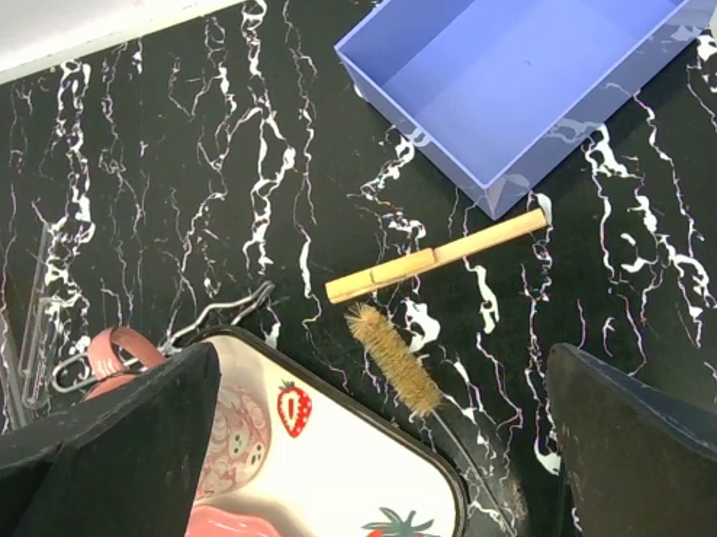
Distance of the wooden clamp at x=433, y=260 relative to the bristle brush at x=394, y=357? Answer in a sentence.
The distance is about 7.9 cm.
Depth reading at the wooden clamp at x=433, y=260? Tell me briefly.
Maybe 43.2 cm.
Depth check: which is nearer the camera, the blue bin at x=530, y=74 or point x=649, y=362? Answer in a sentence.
Point x=649, y=362 is the nearer one.
